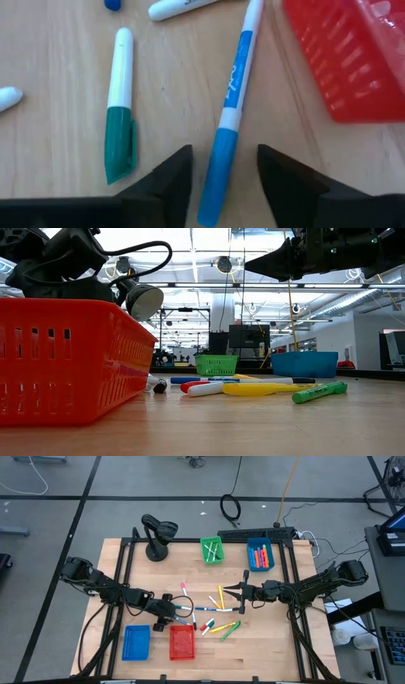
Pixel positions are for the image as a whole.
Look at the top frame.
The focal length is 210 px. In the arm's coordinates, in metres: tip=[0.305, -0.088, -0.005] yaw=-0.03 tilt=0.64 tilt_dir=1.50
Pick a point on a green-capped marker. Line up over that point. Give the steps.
Green-capped marker: pixel (119, 139)
Spot straight below the gripper: (223, 152)
Offset right in the picture ≈ -0.055 m
Offset up in the picture ≈ 0.005 m
Picture right, in the arm's axes = (cos(yaw), sin(yaw)) = (cos(-0.03), sin(-0.03)) = (1.000, -0.030)
Picture up, in the arm's axes = (-sin(yaw), cos(yaw)) = (0.030, 1.000)
Move = offset right * picture right + offset up * picture up = -0.055 * (1.000, -0.030) + 0.005 * (0.030, 1.000) = (-0.055, 0.007) m
New position = tip + move = (0.305, -0.088) + (-0.055, 0.007) = (0.250, -0.081) m
Distance to move = sqrt((-0.055)^2 + 0.007^2) = 0.055 m
Lined up before the move (within 0.02 m)? 0.055 >= 0.02, so no
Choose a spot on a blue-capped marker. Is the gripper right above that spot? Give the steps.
Blue-capped marker: pixel (229, 114)
Spot straight below the gripper: (223, 152)
Offset right in the picture ≈ 0.002 m
Offset up in the picture ≈ 0.019 m
Picture right, in the arm's axes = (cos(yaw), sin(yaw)) = (cos(-0.03), sin(-0.03)) = (1.000, -0.030)
Picture up, in the arm's axes = (-sin(yaw), cos(yaw)) = (0.030, 1.000)
Move = offset right * picture right + offset up * picture up = 0.002 * (1.000, -0.030) + 0.019 * (0.030, 1.000) = (0.003, 0.019) m
New position = tip + move = (0.305, -0.088) + (0.003, 0.019) = (0.308, -0.069) m
Distance to move = sqrt(0.003^2 + 0.019^2) = 0.019 m
Lined up (within 0.02 m)? 0.019 < 0.02, so yes
